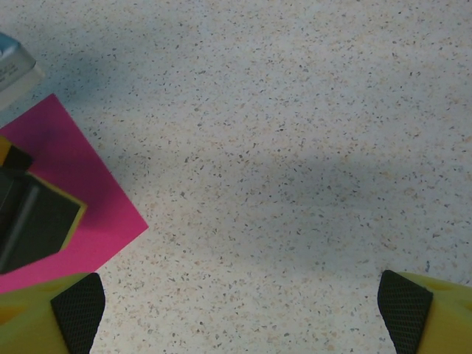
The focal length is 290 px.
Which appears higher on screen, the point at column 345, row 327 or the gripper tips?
In the image, the gripper tips appear higher than the point at column 345, row 327.
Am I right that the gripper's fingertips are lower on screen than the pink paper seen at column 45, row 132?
Yes.
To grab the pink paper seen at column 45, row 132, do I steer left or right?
Easy: left.
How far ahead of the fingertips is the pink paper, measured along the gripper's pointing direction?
The pink paper: 20.7 centimetres.
